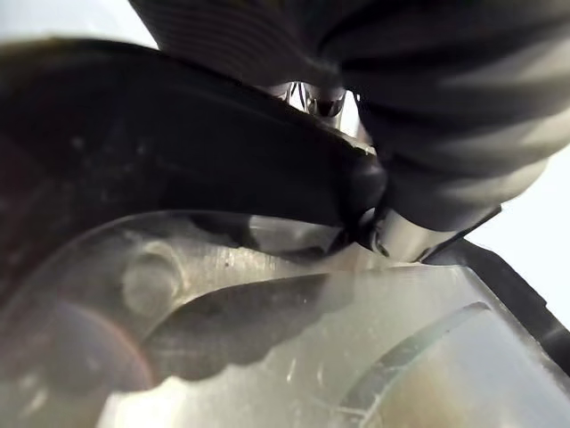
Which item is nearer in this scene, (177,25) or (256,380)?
(177,25)

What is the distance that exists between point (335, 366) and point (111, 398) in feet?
0.274

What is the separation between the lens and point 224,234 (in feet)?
0.431

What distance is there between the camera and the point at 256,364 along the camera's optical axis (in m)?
0.106

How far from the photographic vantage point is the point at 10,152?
0.305 feet

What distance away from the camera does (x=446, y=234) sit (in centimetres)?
9.1

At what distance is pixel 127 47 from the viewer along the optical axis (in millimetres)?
93

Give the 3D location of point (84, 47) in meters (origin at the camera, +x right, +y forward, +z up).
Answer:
(-0.067, 0.090, 0.059)

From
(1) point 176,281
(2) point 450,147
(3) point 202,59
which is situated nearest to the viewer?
(2) point 450,147

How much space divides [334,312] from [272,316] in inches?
1.27

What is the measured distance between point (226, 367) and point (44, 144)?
101 millimetres

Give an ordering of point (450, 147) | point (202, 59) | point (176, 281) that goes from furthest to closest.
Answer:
point (176, 281) → point (202, 59) → point (450, 147)

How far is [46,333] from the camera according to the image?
91 mm

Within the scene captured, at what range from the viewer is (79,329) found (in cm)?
9.5

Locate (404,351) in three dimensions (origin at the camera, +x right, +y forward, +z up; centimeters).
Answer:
(5.7, 14.0, -6.1)

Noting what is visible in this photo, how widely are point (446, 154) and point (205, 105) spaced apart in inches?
3.42

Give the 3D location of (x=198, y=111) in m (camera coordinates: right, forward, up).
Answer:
(-0.036, 0.107, 0.046)

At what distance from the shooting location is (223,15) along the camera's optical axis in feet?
0.220

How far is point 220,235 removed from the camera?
5.15 inches

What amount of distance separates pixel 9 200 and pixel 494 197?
151mm

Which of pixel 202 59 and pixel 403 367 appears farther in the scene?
pixel 403 367

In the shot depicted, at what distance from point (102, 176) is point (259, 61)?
7.7 cm

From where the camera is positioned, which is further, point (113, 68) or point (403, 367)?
point (403, 367)
